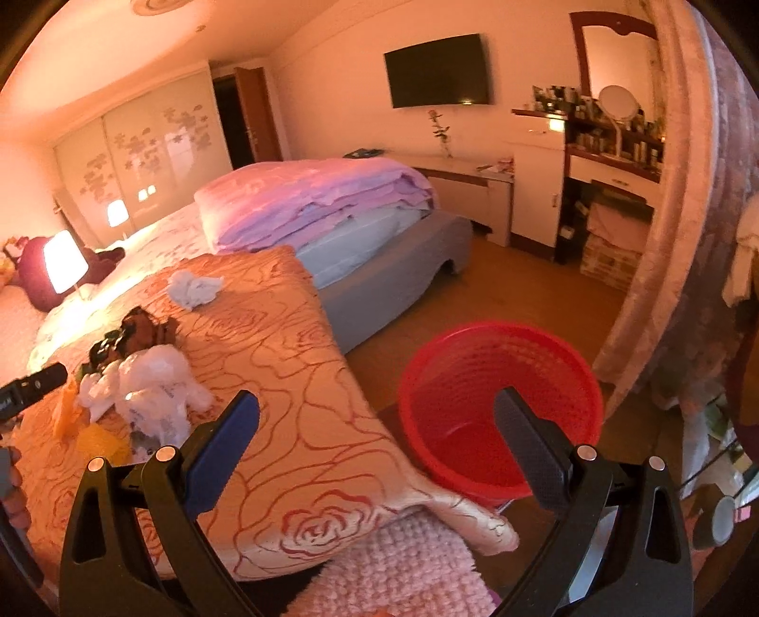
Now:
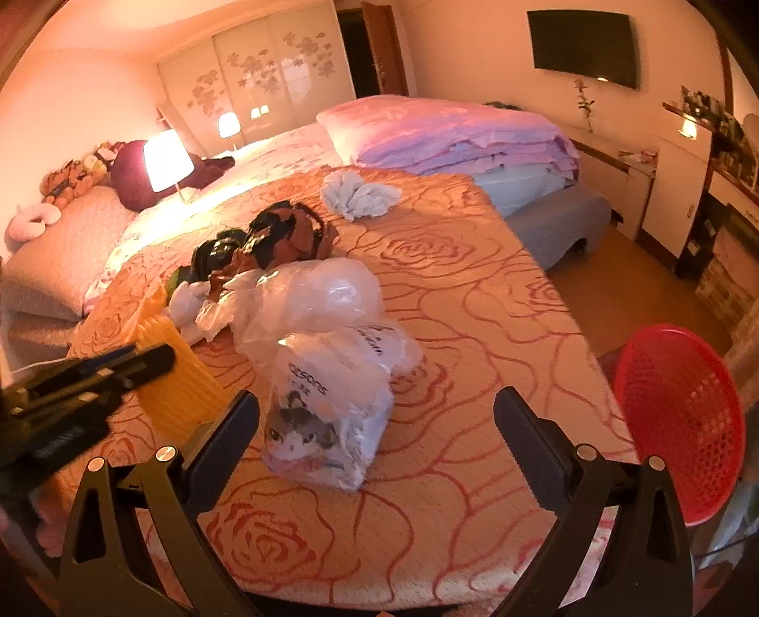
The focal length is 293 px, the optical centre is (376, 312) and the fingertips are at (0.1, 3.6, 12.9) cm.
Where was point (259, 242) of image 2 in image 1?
[119, 341]
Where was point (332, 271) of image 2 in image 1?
[154, 355]
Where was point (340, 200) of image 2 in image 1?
[180, 296]
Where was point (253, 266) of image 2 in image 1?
[118, 358]
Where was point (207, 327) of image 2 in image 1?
[101, 404]
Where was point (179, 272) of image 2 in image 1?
[82, 368]
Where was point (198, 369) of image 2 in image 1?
[102, 435]
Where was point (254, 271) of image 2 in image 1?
[118, 361]
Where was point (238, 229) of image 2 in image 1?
[116, 330]
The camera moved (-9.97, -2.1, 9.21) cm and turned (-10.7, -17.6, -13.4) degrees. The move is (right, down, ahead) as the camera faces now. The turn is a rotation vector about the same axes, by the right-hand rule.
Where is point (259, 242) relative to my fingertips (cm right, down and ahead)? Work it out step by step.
Same point in image 1: (119, 341)
Lens distortion: too large to triangulate
Estimated depth ≈ 17.2 cm
Right of the camera ≈ -7.4 cm
Down from the camera ≈ -4.5 cm
From the fingertips = (right, down, depth) − fingertips = (-7.4, -4.5, 17.2) − (0.1, 3.6, 12.9) = (-7.5, -8.1, 4.3) cm
Is that point where the fingertips would close? no
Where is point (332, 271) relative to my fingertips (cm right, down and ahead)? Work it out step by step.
Same point in image 1: (154, 355)
Lens distortion: too large to triangulate
Estimated depth ≈ 15.4 cm
Right of the camera = (x − centre x) × depth ÷ focal length = (332 − 376) × 15.4 ÷ 293 = -2.3 cm
Down from the camera = (y − centre y) × depth ÷ focal length = (271 − 312) × 15.4 ÷ 293 = -2.2 cm
From the fingertips = (right, down, depth) − fingertips = (-2.3, -2.2, 15.4) − (0.1, 3.6, 12.9) = (-2.4, -5.8, 2.5) cm
Is that point where the fingertips would close? no
